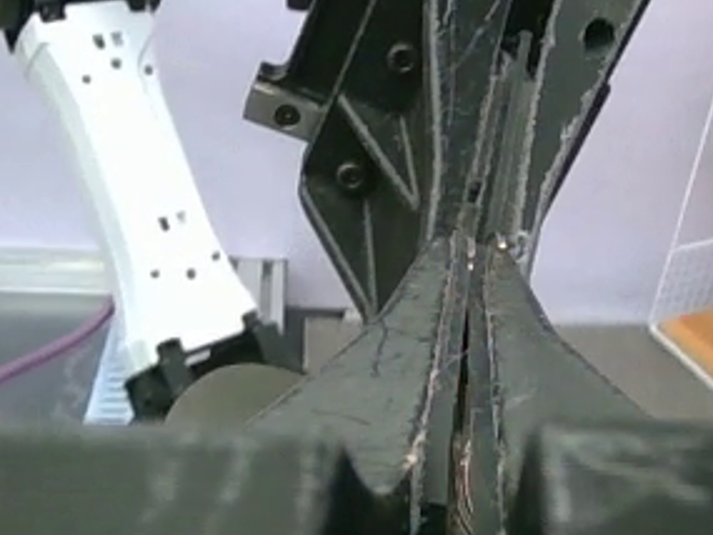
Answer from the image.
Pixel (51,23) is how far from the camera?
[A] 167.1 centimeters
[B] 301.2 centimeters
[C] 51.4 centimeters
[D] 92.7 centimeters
[C]
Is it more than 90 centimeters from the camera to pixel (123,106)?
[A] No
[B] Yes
[A]
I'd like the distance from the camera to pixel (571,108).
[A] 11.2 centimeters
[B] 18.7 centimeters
[B]
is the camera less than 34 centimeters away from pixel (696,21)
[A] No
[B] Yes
[A]
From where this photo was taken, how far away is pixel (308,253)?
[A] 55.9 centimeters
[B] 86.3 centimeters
[B]
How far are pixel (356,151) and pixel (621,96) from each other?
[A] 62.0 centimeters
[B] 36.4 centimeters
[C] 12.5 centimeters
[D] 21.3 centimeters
[A]
